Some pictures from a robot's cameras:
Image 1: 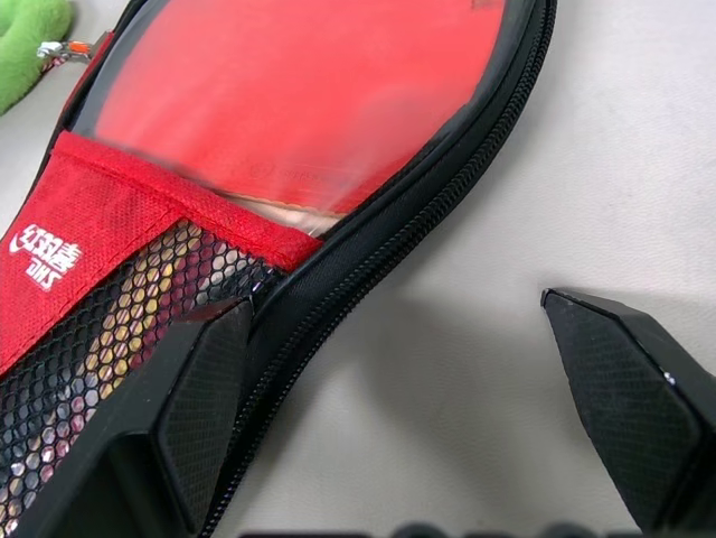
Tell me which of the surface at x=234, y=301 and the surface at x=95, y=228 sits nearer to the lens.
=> The surface at x=234, y=301.
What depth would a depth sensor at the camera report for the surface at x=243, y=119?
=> 0.133 meters.
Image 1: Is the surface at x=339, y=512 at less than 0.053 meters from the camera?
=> No.
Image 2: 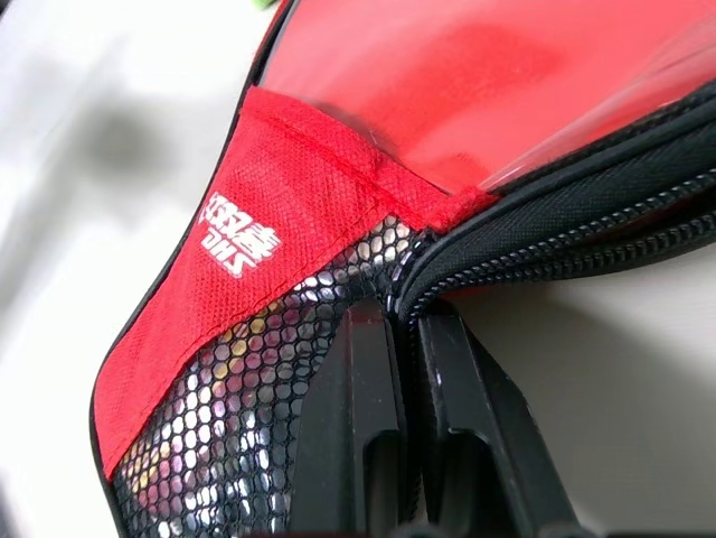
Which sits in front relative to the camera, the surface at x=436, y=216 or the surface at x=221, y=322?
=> The surface at x=436, y=216.
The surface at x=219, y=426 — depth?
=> 0.104 meters.
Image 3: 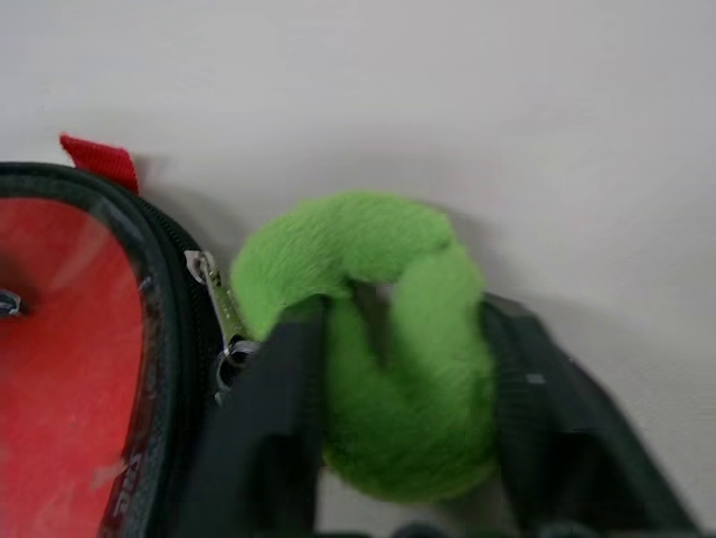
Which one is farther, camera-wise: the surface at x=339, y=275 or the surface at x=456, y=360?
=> The surface at x=339, y=275.
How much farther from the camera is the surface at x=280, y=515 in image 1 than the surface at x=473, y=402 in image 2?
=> 0.046 meters.
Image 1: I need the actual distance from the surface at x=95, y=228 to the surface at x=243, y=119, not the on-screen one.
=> 0.058 meters.
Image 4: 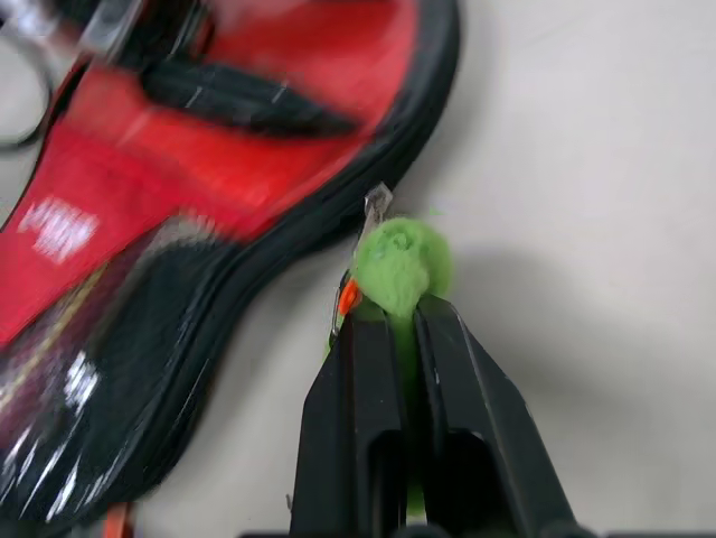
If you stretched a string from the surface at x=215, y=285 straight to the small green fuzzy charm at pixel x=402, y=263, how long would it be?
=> 0.083 meters.
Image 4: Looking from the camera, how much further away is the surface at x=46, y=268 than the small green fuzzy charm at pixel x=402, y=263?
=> 0.081 meters.
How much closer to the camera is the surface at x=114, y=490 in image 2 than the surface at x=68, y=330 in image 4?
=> 0.036 meters.
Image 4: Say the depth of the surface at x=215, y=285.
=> 0.150 meters.
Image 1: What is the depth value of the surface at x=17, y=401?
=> 0.126 meters.
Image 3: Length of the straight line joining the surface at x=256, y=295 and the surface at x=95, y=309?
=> 0.051 meters.
